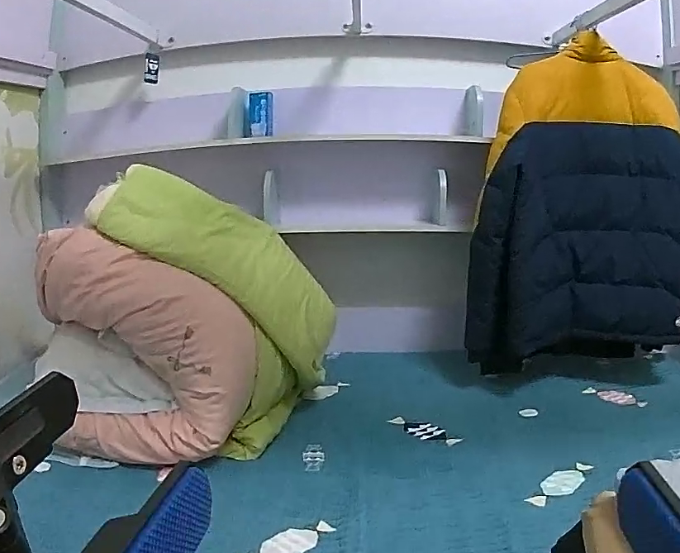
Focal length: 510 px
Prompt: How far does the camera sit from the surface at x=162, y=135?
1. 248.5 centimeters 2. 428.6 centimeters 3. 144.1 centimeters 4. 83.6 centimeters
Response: 3

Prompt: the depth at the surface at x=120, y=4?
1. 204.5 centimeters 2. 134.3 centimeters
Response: 2

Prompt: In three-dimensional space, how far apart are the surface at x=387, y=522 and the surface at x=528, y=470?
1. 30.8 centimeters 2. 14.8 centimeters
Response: 1

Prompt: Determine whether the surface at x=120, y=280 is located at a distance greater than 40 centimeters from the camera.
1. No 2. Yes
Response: 2

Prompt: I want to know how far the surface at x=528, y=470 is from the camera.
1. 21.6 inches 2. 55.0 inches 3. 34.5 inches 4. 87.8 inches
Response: 3

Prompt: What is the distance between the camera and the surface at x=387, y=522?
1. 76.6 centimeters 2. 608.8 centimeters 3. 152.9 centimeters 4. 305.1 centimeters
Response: 1

